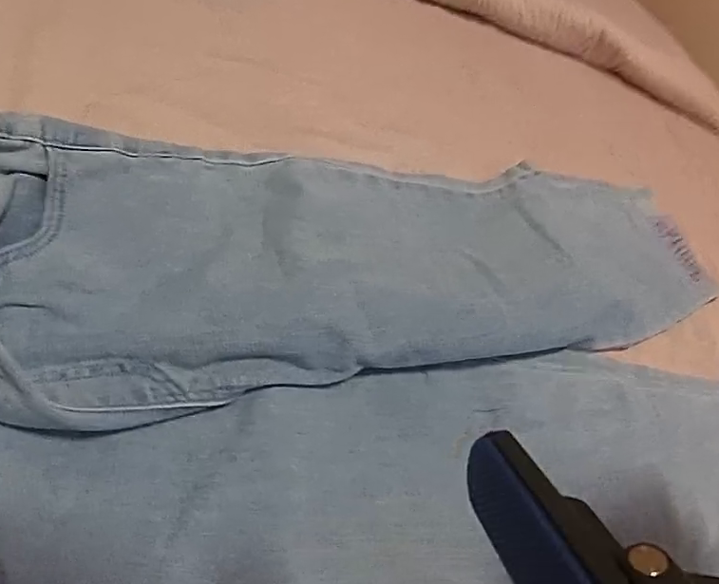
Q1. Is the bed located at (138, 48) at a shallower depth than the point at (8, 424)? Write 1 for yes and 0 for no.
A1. 0

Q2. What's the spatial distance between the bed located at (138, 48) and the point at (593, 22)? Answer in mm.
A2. About 660mm apart.

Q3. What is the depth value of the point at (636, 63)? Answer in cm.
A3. Its depth is about 79.9cm.

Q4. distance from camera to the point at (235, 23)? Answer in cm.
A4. Approximately 47.3cm.

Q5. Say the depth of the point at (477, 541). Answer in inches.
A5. Estimated at 10.2in.

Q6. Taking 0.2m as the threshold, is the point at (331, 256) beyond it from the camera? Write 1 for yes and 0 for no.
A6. 1

